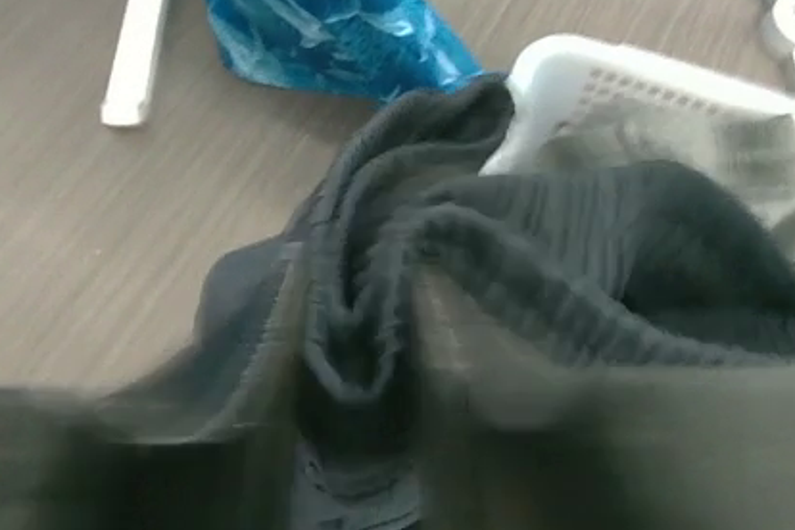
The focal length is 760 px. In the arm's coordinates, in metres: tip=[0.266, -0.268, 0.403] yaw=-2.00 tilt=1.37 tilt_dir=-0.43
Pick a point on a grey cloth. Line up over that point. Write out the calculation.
Grey cloth: pixel (632, 264)
Going straight down, the gripper lands at: (374, 478)
Gap right in the image: about 0.075 m
Gap up in the image: about 0.022 m
Image right, in the arm's axes = (cos(yaw), sin(yaw)) = (cos(-2.00), sin(-2.00)) = (-0.416, -0.909)
Image up, in the arm's axes = (-sin(yaw), cos(yaw)) = (0.909, -0.416)
Move = gap right * image right + gap up * image up = 0.075 * (-0.416, -0.909) + 0.022 * (0.909, -0.416) = (-0.011, -0.077) m
Target = tip + move = (0.266, -0.268) + (-0.011, -0.077) = (0.255, -0.345) m
Length of the move = sqrt((-0.011)^2 + (-0.077)^2) = 0.078 m
Lined up to begin with (within 0.02 m)? 0.078 >= 0.02, so no
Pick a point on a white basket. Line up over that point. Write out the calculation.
White basket: pixel (563, 75)
Going straight down, the gripper lands at: (374, 478)
Gap right in the image: about 0.134 m
Gap up in the image: about 0.253 m
Image right, in the arm's axes = (cos(yaw), sin(yaw)) = (cos(-2.00), sin(-2.00)) = (-0.416, -0.909)
Image up, in the arm's axes = (-sin(yaw), cos(yaw)) = (0.909, -0.416)
Move = gap right * image right + gap up * image up = 0.134 * (-0.416, -0.909) + 0.253 * (0.909, -0.416) = (0.174, -0.227) m
Target = tip + move = (0.266, -0.268) + (0.174, -0.227) = (0.440, -0.495) m
Length of the move = sqrt(0.174^2 + (-0.227)^2) = 0.286 m
Lined up to begin with (within 0.02 m)? 0.286 >= 0.02, so no
